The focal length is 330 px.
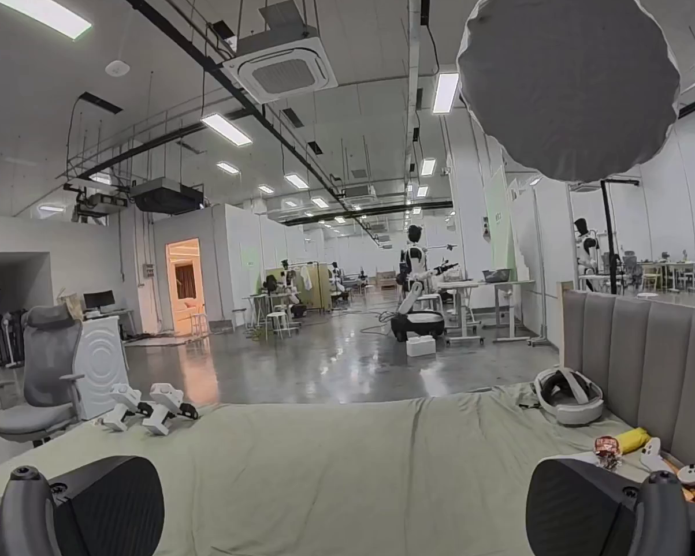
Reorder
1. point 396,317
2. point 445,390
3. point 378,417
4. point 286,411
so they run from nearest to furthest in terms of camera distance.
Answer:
point 378,417 < point 286,411 < point 445,390 < point 396,317

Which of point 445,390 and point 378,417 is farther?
point 445,390

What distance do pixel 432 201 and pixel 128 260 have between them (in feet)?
24.82

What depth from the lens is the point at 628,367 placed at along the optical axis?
26.28 inches

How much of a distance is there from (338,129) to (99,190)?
6172 millimetres

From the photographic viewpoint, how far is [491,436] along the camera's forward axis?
0.79m

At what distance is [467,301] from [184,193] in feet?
20.97

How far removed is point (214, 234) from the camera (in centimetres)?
745.7

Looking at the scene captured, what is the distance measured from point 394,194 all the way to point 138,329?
7.18 m

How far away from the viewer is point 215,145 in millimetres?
7371

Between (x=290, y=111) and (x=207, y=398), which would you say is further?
(x=290, y=111)

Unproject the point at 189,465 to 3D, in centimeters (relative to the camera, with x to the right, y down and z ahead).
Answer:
(-45.1, 52.5, 76.0)

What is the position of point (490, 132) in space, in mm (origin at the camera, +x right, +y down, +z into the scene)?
(562, -584, 1151)

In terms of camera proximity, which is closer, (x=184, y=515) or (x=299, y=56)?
(x=184, y=515)

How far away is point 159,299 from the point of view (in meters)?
7.40

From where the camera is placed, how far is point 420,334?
13.677 ft

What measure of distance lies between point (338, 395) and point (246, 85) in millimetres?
3480

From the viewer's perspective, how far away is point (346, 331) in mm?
5621

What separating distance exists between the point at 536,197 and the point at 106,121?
8.32 m

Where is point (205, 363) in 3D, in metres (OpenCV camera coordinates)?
(-2.048, 1.200, 4.329)

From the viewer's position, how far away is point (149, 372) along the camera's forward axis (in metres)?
3.96

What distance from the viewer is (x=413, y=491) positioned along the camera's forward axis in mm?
612

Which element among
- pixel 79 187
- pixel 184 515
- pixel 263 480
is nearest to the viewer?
pixel 184 515
